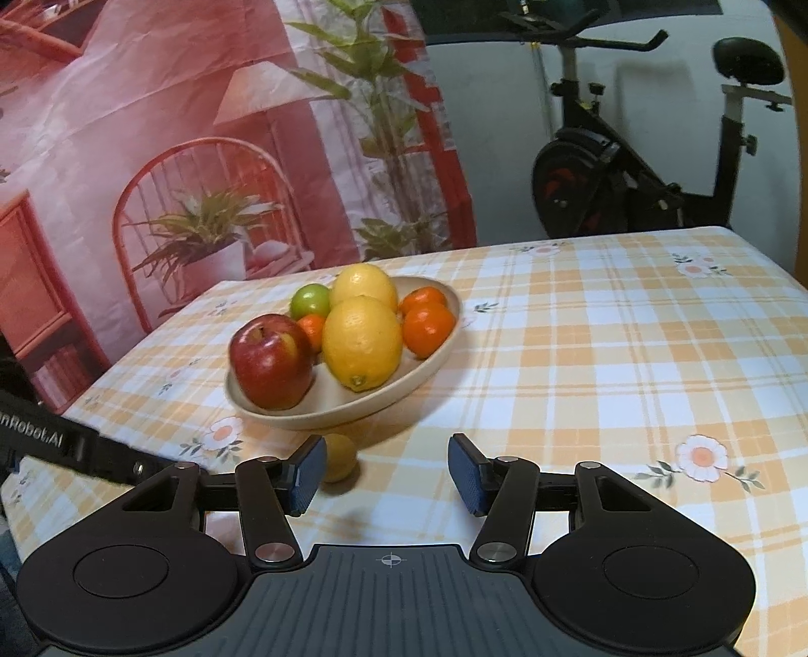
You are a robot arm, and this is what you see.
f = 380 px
Q: I want the one farther from the camera, the small fruit at (430, 322) or the beige plate at (349, 407).
A: Of the small fruit at (430, 322) and the beige plate at (349, 407), the one farther from the camera is the small fruit.
Q: depth of the red apple at (270, 349)
A: The red apple at (270, 349) is at a depth of 23.4 centimetres.
Q: Please work out how wide the small fruit at (430, 322) is.
A: The breadth of the small fruit at (430, 322) is about 3.8 centimetres.
